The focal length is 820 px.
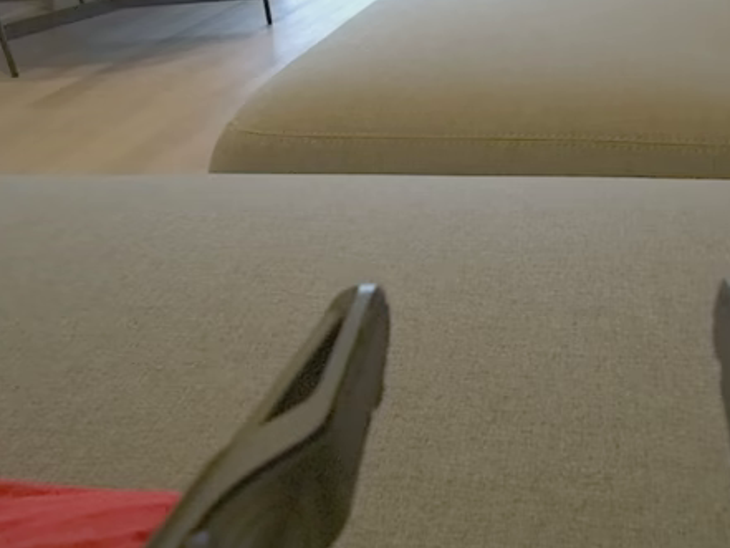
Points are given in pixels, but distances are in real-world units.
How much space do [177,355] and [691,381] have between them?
21.1 cm

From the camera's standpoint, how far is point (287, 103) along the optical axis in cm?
77.9

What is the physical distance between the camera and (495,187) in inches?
19.51

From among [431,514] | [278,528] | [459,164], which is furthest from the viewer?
[459,164]

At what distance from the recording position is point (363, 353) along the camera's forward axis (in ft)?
0.33

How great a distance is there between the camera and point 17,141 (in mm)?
1858

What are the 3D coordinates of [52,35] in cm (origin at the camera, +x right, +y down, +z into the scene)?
(-92.8, -72.6, 268.2)

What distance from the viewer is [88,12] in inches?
107.22

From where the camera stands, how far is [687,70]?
0.72 metres

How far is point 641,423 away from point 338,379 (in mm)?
217

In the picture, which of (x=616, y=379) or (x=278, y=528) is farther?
(x=616, y=379)

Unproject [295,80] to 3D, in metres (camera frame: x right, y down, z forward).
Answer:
(-0.064, -0.187, 0.810)

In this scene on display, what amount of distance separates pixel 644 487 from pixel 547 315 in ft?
0.34

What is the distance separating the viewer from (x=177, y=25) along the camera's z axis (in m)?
2.68

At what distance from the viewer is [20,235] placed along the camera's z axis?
50.5 cm

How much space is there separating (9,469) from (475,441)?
0.17 m

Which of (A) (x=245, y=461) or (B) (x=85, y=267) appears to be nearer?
(A) (x=245, y=461)

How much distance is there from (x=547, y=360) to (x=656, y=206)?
162 mm

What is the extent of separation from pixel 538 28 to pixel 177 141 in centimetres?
106.5

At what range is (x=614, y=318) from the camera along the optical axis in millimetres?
336

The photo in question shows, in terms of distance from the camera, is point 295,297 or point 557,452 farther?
point 295,297

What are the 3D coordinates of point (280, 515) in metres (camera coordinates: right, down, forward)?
(-0.007, 0.023, 0.081)

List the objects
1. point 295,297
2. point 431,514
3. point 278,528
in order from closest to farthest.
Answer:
point 278,528
point 431,514
point 295,297
